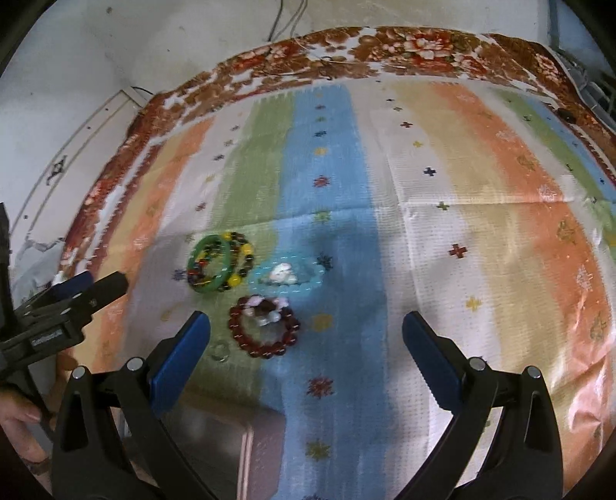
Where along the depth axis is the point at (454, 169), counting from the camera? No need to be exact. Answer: approx. 26 cm
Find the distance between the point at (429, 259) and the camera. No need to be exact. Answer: approx. 21 cm
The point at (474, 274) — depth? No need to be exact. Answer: approx. 19 cm
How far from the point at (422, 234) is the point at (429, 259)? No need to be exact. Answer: approx. 3 cm
